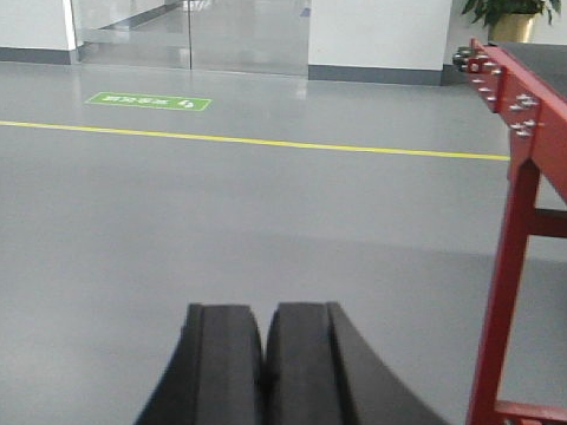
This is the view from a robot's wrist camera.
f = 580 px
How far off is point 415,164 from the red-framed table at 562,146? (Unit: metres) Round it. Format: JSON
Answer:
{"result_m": 2.0}
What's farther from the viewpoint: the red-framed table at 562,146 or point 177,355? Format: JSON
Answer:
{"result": "red-framed table at 562,146"}
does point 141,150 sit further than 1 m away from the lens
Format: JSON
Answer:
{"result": true}
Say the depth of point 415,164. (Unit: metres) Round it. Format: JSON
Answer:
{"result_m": 2.7}
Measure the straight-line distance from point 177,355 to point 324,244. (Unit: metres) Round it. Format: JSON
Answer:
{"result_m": 1.9}
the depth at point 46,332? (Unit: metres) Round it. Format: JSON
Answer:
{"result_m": 1.5}
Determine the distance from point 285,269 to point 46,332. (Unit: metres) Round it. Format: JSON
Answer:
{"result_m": 0.7}
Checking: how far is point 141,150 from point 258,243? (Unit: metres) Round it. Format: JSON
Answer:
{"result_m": 1.0}
